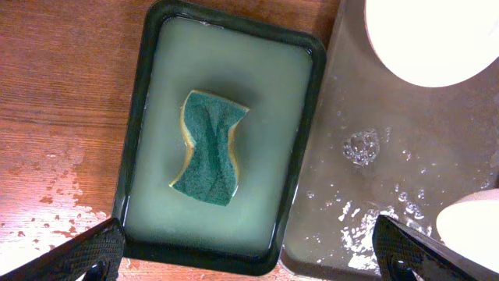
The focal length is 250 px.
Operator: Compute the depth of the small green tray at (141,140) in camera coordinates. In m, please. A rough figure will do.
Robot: Around 0.29 m
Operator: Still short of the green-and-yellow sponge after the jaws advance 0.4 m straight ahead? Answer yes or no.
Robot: No
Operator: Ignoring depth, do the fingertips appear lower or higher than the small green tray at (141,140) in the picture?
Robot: Lower
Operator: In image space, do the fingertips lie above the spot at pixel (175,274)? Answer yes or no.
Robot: Yes
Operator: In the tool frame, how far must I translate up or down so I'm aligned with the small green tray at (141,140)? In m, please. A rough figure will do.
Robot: Down by 0.06 m
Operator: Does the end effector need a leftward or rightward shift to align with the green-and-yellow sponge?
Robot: Left
